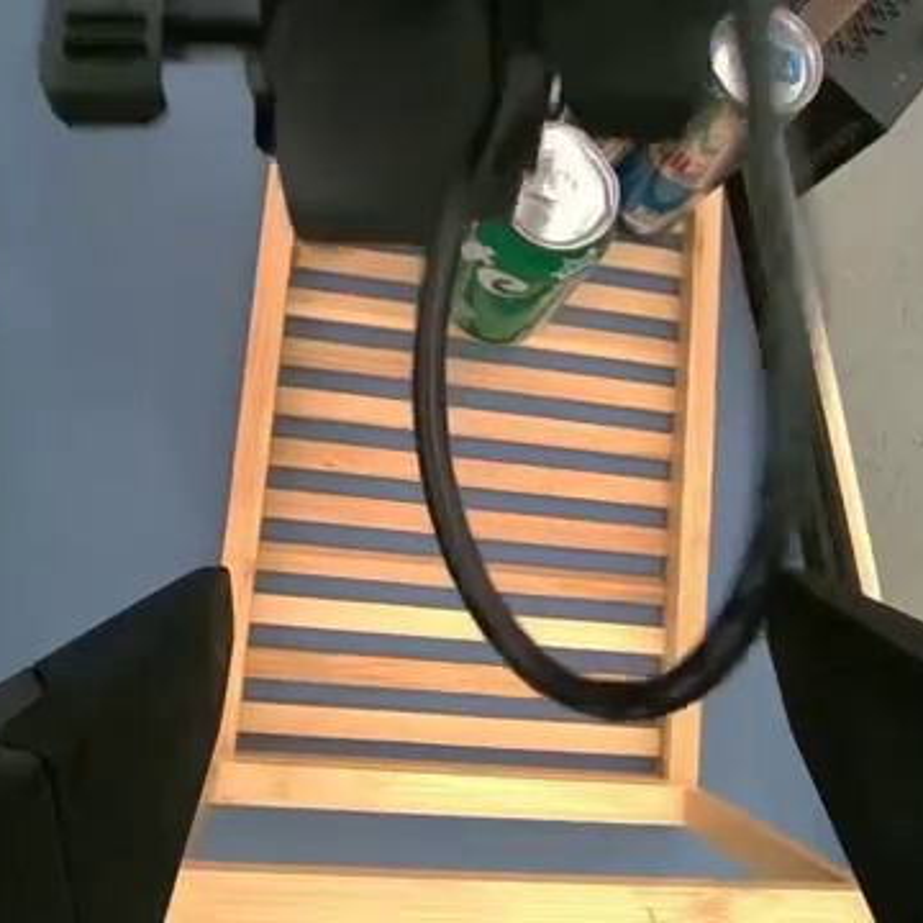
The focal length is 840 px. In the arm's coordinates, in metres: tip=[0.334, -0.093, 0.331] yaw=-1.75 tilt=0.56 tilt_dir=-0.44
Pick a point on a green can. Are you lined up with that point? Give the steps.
Green can: at (521, 255)
Spot straight below the gripper: (353, 615)
Offset right in the picture ~ 0.062 m
Offset up in the picture ~ 0.151 m
Picture right, in the arm's axes = (cos(yaw), sin(yaw)) = (cos(-1.75), sin(-1.75)) = (-0.178, -0.984)
Picture up, in the arm's axes = (-sin(yaw), cos(yaw)) = (0.984, -0.178)
Move = offset right * picture right + offset up * picture up = 0.062 * (-0.178, -0.984) + 0.151 * (0.984, -0.178) = (0.138, -0.088) m
Target = tip + move = (0.334, -0.093) + (0.138, -0.088) = (0.472, -0.181) m
Length of the move = sqrt(0.138**2 + (-0.088)**2) = 0.164 m
Lined up (within 0.02 m)? 0.164 >= 0.02, so no
